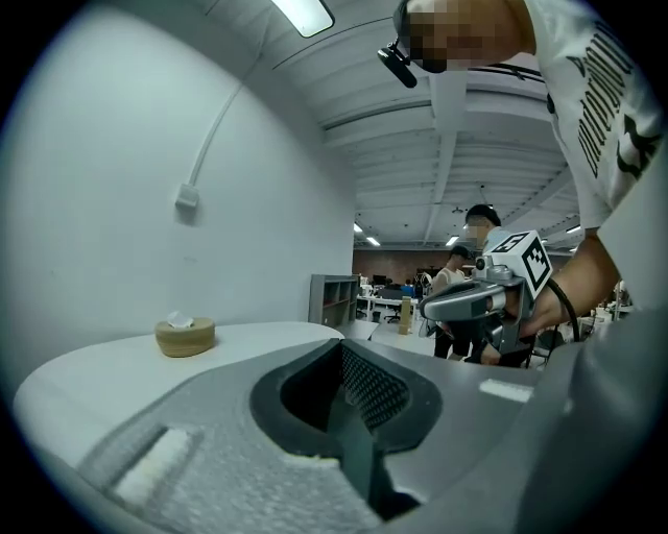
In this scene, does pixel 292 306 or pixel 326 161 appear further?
pixel 326 161

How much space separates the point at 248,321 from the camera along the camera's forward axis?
0.837m

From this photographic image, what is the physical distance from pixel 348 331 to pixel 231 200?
1.675 m

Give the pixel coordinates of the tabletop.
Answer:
(94, 370)

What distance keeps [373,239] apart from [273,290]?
4.002m

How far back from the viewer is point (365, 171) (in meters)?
2.254

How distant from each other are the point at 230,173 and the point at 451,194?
11.034 feet

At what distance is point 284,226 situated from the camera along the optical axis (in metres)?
1.080

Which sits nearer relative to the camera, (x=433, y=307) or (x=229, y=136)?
(x=433, y=307)

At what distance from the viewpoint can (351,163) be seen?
208.6 cm

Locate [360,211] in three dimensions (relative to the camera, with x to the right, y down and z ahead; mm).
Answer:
(591, -1272, 3640)

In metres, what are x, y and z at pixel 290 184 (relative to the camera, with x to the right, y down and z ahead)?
(-0.346, -0.612, 1.100)

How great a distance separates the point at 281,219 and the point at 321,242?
1.851 ft

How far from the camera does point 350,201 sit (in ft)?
7.176

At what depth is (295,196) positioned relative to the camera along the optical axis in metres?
1.165

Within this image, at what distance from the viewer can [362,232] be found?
4.279m

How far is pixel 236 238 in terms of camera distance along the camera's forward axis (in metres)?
0.758

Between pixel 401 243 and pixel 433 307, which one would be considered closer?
pixel 433 307
